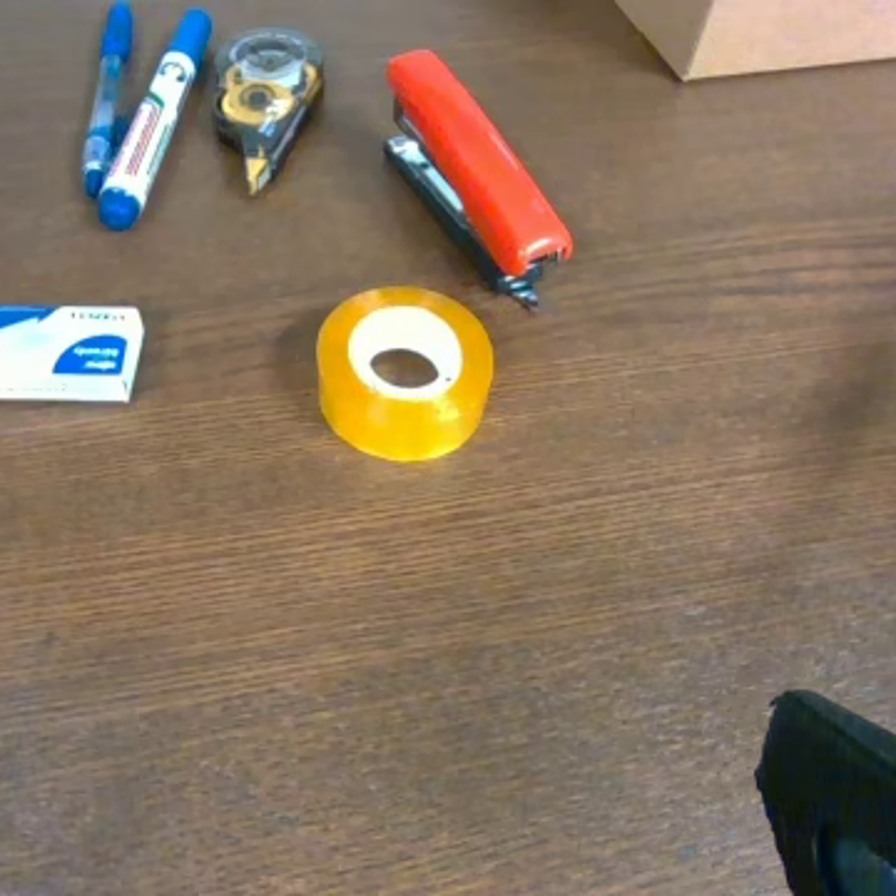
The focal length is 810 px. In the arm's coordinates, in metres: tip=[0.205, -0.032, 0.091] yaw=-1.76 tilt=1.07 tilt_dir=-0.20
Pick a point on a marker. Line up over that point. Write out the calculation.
Marker: at (125, 187)
Going straight down, the gripper lands at: (359, 868)
Gap right in the image ≈ -0.089 m
Gap up in the image ≈ 0.216 m
Image right, in the arm's axes = (cos(yaw), sin(yaw)) = (cos(-1.76), sin(-1.76)) = (-0.188, -0.982)
Image up, in the arm's axes = (-sin(yaw), cos(yaw)) = (0.982, -0.188)
Move = gap right × image right + gap up × image up = -0.089 × (-0.188, -0.982) + 0.216 × (0.982, -0.188) = (0.229, 0.047) m
New position = tip + move = (0.205, -0.032) + (0.229, 0.047) = (0.434, 0.015) m
Length of the move = √(0.229² + 0.047²) = 0.234 m
Lined up to begin with (within 0.02 m)? 0.234 ≥ 0.02, so no
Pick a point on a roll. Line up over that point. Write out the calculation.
Roll: at (396, 421)
Going straight down, the gripper lands at: (359, 868)
Gap right in the image ≈ 0.008 m
Gap up in the image ≈ 0.116 m
Image right, in the arm's axes = (cos(yaw), sin(yaw)) = (cos(-1.76), sin(-1.76)) = (-0.188, -0.982)
Image up, in the arm's axes = (-sin(yaw), cos(yaw)) = (0.982, -0.188)
Move = gap right × image right + gap up × image up = 0.008 × (-0.188, -0.982) + 0.116 × (0.982, -0.188) = (0.112, -0.030) m
New position = tip + move = (0.205, -0.032) + (0.112, -0.030) = (0.317, -0.062) m
Length of the move = √(0.112² + (-0.030)²) = 0.116 m
Lined up to begin with (within 0.02 m)? 0.116 ≥ 0.02, so no
